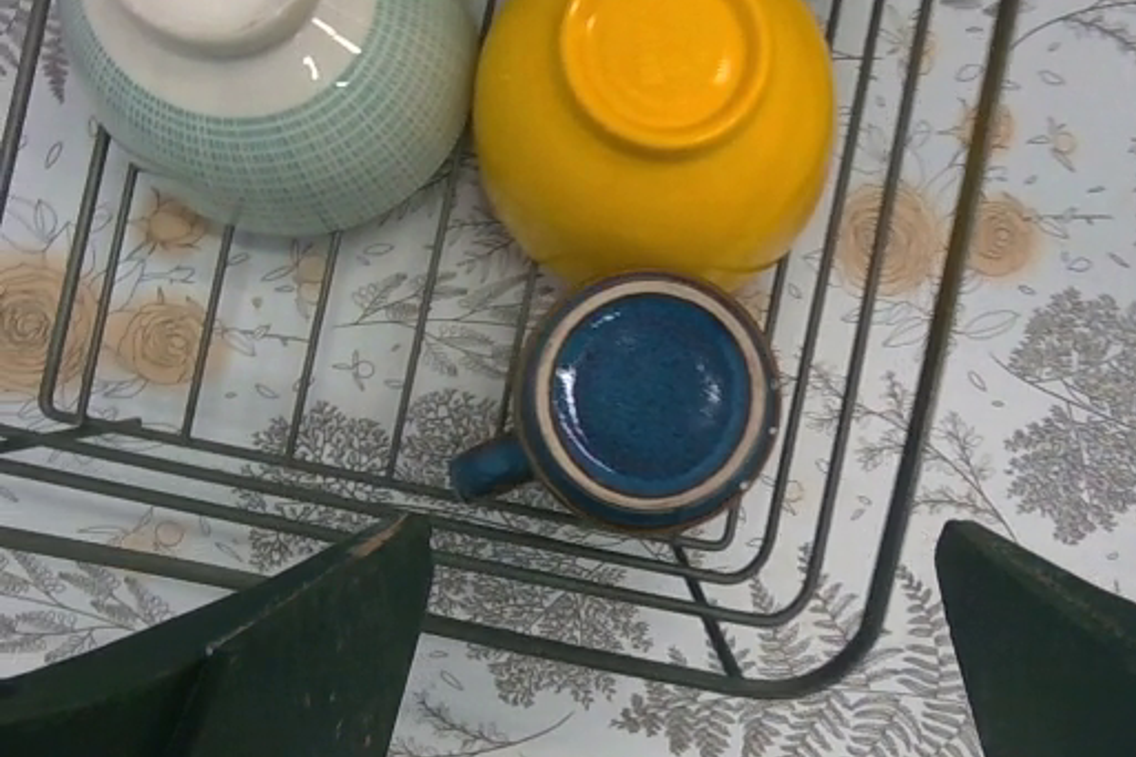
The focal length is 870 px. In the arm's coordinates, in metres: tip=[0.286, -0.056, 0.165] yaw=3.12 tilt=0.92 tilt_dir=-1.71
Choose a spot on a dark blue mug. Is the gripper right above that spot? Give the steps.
Dark blue mug: pixel (647, 406)
Going straight down, the gripper lands at: (658, 524)
Error right in the picture ≈ -0.003 m
Error up in the picture ≈ 0.026 m
Picture right, in the arm's axes = (cos(yaw), sin(yaw)) = (cos(3.12), sin(3.12)) = (-1.000, 0.022)
Picture up, in the arm's axes = (-sin(yaw), cos(yaw)) = (-0.022, -1.000)
Move = error right · picture right + error up · picture up = -0.003 · (-1.000, 0.022) + 0.026 · (-0.022, -1.000) = (0.002, -0.026) m
New position = tip + move = (0.286, -0.056) + (0.002, -0.026) = (0.288, -0.082) m
Distance to move = √(0.002² + (-0.026)²) = 0.026 m
Lined up (within 0.02 m)? 0.026 ≥ 0.02, so no
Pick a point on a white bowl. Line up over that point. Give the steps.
White bowl: pixel (269, 45)
Going straight down, the gripper lands at: (658, 524)
Error right in the picture ≈ -0.092 m
Error up in the picture ≈ 0.113 m
Picture right, in the arm's axes = (cos(yaw), sin(yaw)) = (cos(3.12), sin(3.12)) = (-1.000, 0.022)
Picture up, in the arm's axes = (-sin(yaw), cos(yaw)) = (-0.022, -1.000)
Move = error right · picture right + error up · picture up = -0.092 · (-1.000, 0.022) + 0.113 · (-0.022, -1.000) = (0.090, -0.115) m
New position = tip + move = (0.286, -0.056) + (0.090, -0.115) = (0.376, -0.171) m
Distance to move = √(0.090² + (-0.115)²) = 0.146 m
Lined up before the move (within 0.02 m)? 0.146 ≥ 0.02, so no
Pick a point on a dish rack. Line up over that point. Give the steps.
Dish rack: pixel (164, 465)
Going straight down, the gripper lands at: (658, 524)
Error right in the picture ≈ -0.148 m
Error up in the picture ≈ 0.013 m
Picture right, in the arm's axes = (cos(yaw), sin(yaw)) = (cos(3.12), sin(3.12)) = (-1.000, 0.022)
Picture up, in the arm's axes = (-sin(yaw), cos(yaw)) = (-0.022, -1.000)
Move = error right · picture right + error up · picture up = -0.148 · (-1.000, 0.022) + 0.013 · (-0.022, -1.000) = (0.148, -0.016) m
New position = tip + move = (0.286, -0.056) + (0.148, -0.016) = (0.434, -0.072) m
Distance to move = √(0.148² + (-0.016)²) = 0.149 m
Lined up before the move (within 0.02 m)? 0.149 ≥ 0.02, so no
